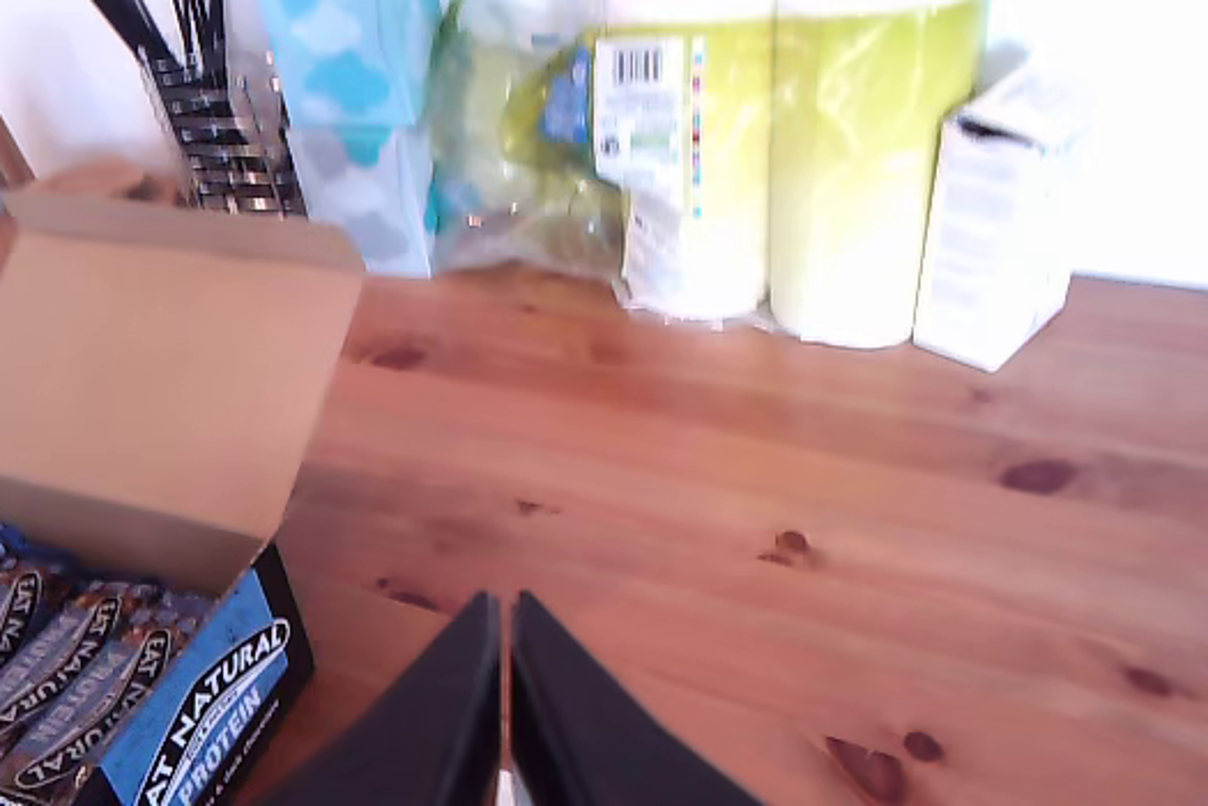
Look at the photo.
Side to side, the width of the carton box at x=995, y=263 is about 0.08 m.
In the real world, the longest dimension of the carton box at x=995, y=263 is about 0.18 m.
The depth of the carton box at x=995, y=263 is 0.61 m.
